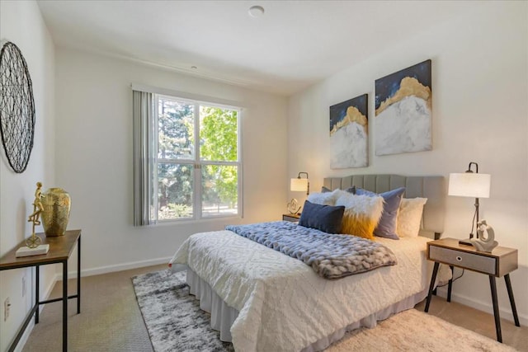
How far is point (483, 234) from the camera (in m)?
1.992
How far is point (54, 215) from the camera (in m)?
2.119
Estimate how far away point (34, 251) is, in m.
1.580
